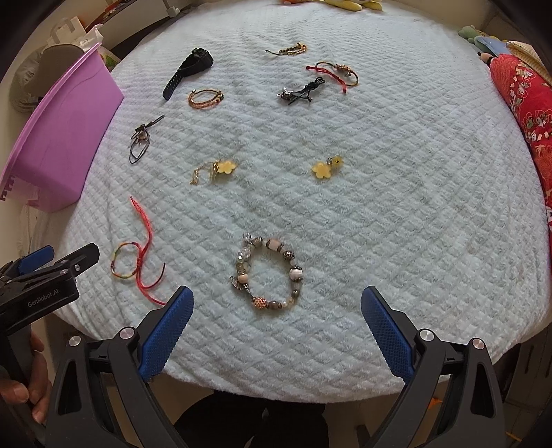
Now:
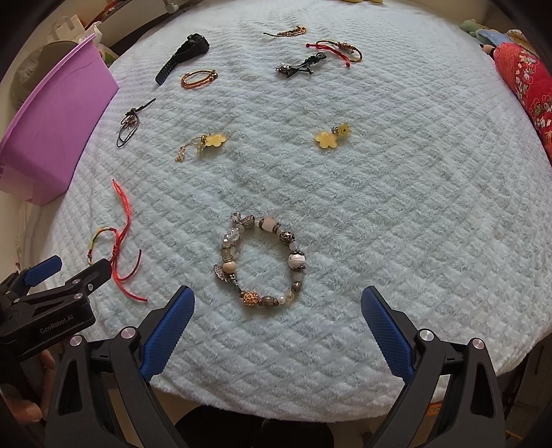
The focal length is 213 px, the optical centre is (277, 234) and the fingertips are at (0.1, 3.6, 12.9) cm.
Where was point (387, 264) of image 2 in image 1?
[367, 276]
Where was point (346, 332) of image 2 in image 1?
[334, 329]
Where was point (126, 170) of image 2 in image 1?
[142, 188]
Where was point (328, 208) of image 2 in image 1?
[321, 232]
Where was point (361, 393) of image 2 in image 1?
[347, 378]
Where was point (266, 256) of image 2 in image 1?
[272, 269]
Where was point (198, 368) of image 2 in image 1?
[216, 359]
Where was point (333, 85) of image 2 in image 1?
[329, 113]
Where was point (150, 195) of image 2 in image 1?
[169, 214]
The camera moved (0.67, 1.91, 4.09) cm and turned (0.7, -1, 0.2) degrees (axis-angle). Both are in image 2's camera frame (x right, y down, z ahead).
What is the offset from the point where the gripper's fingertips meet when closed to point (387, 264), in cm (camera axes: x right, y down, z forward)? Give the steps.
Match in image 1: (367, 276)
Lens distortion: too large to triangulate
Estimated depth ≈ 13.7 cm
Right of the camera ≈ 7.9 cm
Down from the camera ≈ 2.1 cm
Offset = (right, down, depth) − fingertips = (7.9, 2.1, 13.7) − (0.1, 3.6, 12.9) = (7.8, -1.5, 0.8) cm
Would closing now pinch that exact spot? no
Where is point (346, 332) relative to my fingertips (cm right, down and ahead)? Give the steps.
Match in image 1: (334, 329)
Lens distortion: too large to triangulate
Estimated depth ≈ 13.0 cm
Right of the camera ≈ 4.8 cm
Down from the camera ≈ 6.7 cm
Offset = (right, down, depth) − fingertips = (4.8, 6.7, 13.0) − (0.1, 3.6, 12.9) = (4.7, 3.1, 0.1) cm
Would closing now pinch that exact spot? no
